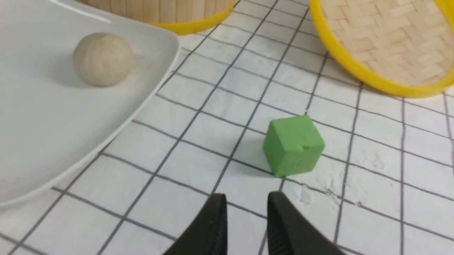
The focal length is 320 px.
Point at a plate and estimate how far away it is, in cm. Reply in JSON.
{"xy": [65, 116], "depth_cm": 27.2}
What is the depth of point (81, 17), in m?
0.359
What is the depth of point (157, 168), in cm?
25.4
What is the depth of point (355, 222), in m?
0.245
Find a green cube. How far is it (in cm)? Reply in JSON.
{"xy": [293, 144], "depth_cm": 24.4}
